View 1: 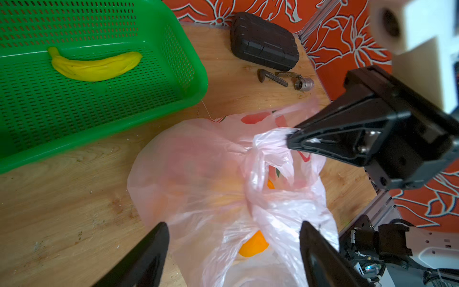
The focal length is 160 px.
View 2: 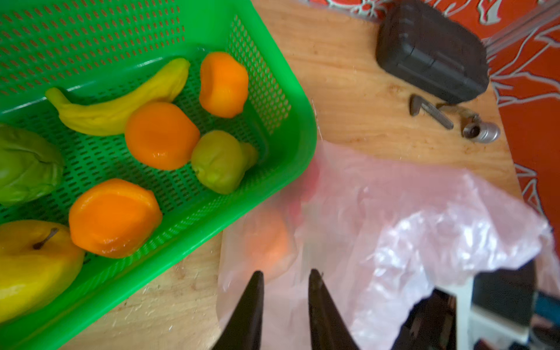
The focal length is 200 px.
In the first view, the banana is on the left.
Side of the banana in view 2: left.
